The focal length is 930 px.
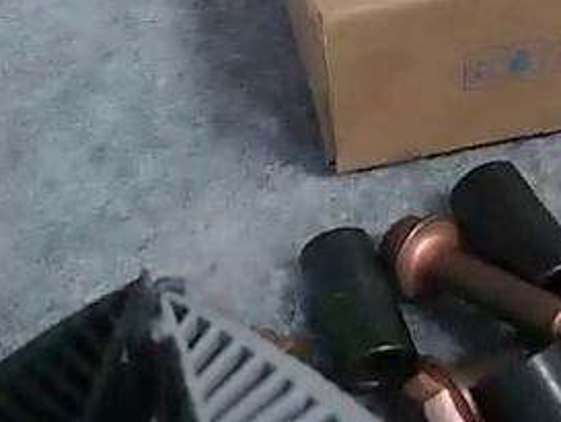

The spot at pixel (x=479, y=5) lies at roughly twenty-one centimetres from the camera.
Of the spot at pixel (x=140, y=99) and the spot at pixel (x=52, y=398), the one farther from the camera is the spot at pixel (x=140, y=99).
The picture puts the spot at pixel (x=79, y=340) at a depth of twelve centimetres.
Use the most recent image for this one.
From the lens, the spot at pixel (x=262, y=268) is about twenty-three centimetres away.
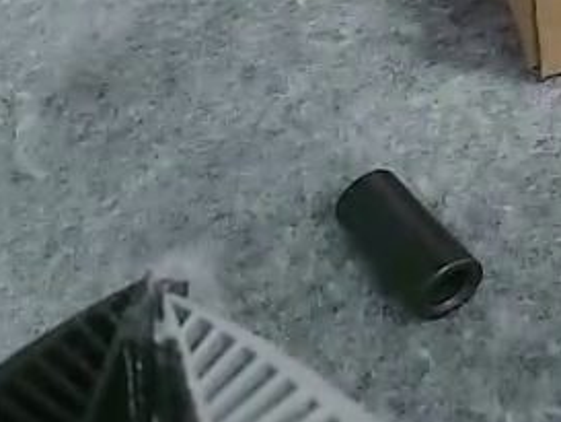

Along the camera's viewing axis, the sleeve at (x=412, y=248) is twenty-one centimetres out.
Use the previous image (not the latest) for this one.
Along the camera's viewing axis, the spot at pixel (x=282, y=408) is eleven centimetres out.
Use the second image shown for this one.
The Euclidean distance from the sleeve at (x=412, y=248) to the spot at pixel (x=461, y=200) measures three centimetres.
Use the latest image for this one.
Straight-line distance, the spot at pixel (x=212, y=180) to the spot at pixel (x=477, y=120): seven centimetres.
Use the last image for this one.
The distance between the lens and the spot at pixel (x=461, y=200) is twenty-three centimetres.
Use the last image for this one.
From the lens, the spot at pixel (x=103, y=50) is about thirty centimetres away.
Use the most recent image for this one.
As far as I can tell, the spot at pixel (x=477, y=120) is twenty-four centimetres from the camera.
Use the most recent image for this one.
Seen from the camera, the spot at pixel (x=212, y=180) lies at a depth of twenty-five centimetres.
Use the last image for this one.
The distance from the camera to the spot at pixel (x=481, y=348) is twenty centimetres.
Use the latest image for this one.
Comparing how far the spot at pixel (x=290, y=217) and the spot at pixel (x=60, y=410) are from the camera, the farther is the spot at pixel (x=290, y=217).
